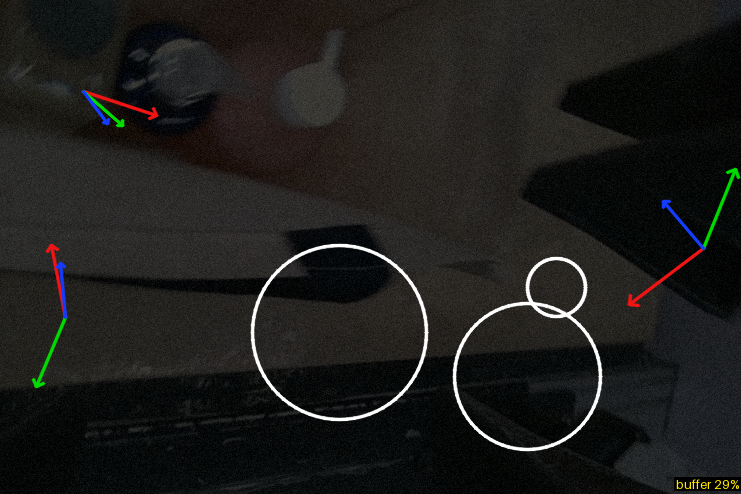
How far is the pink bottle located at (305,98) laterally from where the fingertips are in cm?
right 1.7cm
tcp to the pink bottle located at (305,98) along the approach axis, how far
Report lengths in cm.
18.4cm
